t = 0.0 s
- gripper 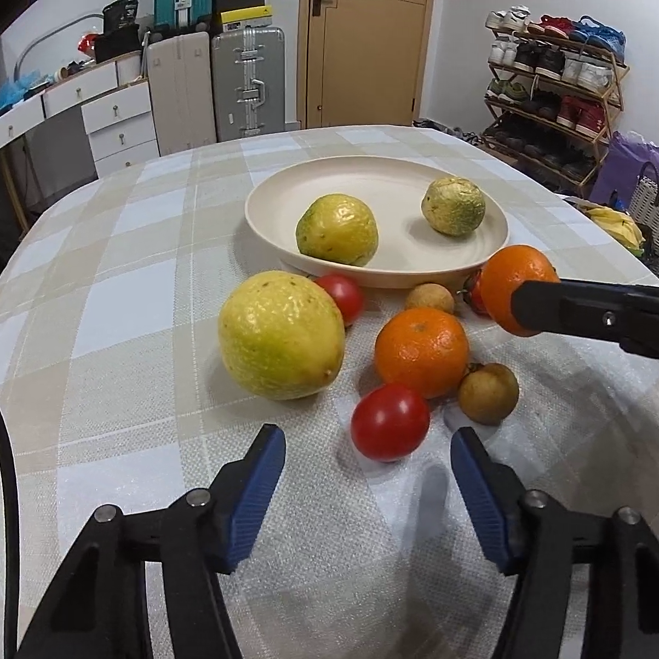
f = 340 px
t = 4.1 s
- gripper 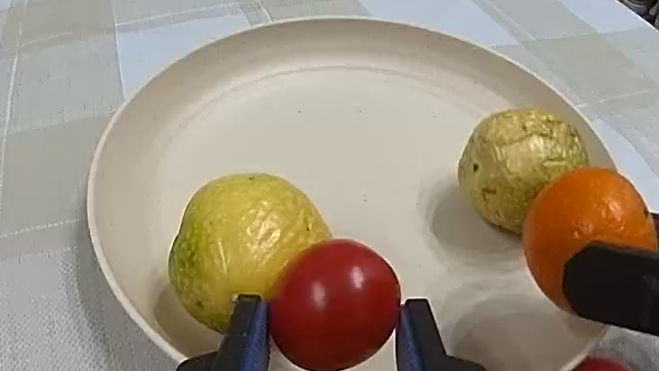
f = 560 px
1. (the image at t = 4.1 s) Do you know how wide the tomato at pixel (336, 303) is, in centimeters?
3.0cm wide.
